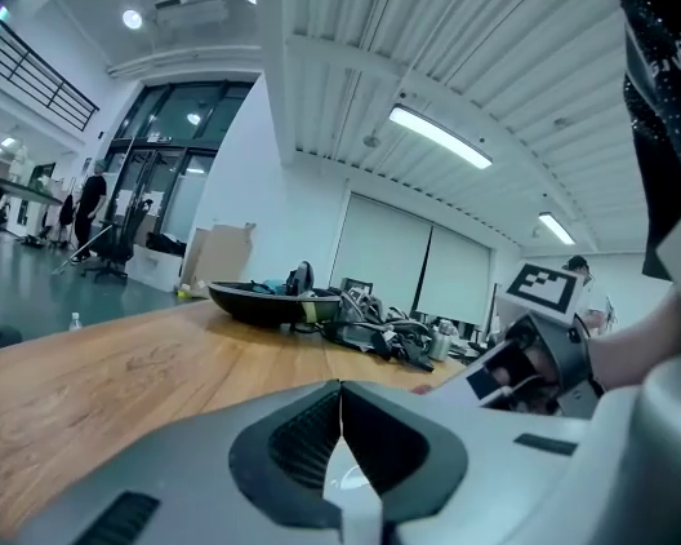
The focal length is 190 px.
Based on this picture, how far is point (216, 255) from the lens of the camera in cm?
265.8

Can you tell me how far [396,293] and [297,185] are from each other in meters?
2.562

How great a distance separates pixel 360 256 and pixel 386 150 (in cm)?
171.1

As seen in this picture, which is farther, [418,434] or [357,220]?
[357,220]

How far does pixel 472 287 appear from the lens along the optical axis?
375.7cm

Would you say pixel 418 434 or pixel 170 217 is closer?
pixel 418 434

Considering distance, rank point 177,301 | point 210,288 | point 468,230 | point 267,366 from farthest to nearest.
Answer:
point 468,230
point 177,301
point 210,288
point 267,366

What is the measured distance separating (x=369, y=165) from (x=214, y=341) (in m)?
3.341

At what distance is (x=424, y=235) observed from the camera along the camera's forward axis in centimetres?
355.2

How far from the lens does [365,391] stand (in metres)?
0.089

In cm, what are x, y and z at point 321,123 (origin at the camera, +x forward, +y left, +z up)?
(222.5, 24.4, 196.0)

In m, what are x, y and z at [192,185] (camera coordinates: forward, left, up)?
(2.992, 2.744, 1.661)

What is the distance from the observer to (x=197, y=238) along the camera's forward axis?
266.6 centimetres

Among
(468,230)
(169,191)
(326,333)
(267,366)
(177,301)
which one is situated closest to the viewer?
(267,366)

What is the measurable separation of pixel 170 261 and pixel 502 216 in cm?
570.9

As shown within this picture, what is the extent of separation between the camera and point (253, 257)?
2923mm

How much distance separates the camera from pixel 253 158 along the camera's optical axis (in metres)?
2.897

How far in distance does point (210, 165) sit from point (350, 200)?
272.8 cm

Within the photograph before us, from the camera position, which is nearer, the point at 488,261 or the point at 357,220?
the point at 357,220

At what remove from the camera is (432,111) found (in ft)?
5.294

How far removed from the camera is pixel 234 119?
280.5cm

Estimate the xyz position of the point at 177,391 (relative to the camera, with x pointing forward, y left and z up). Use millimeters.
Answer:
(181, 211, -151)

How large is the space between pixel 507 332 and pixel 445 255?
406.0cm
